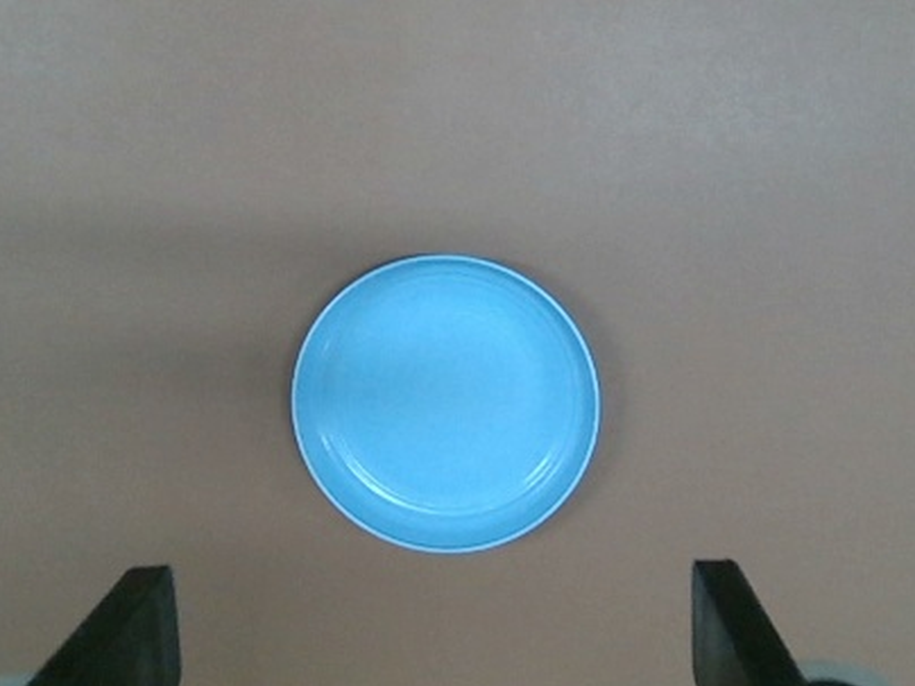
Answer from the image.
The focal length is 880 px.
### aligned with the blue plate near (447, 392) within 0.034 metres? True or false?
False.

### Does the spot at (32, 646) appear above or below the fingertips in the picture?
Below.

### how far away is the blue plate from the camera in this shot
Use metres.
0.579 metres.

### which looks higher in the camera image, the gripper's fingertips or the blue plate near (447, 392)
The blue plate near (447, 392).

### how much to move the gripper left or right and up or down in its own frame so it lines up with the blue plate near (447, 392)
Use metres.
Left: 0.016 metres and down: 0.079 metres.

